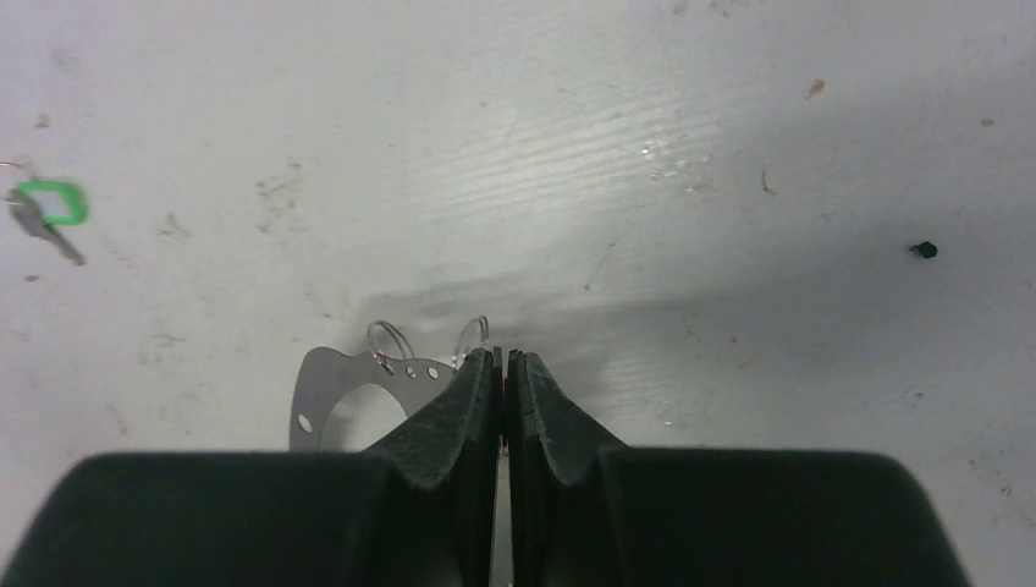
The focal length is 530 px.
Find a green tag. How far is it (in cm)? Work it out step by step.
Position in the image: (59, 201)
Endpoints: (51, 181), (51, 224)
Apparent size = 224 - 181 = 43 px
Actual size: about 2.3 cm
Distance = focal length * actual size / apparent size = 530 * 2.3 / 43 = 28.3 cm
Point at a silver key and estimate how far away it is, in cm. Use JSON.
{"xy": [27, 213], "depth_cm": 28.9}
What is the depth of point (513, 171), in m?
0.188
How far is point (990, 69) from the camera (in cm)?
13.7
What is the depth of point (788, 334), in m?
0.169
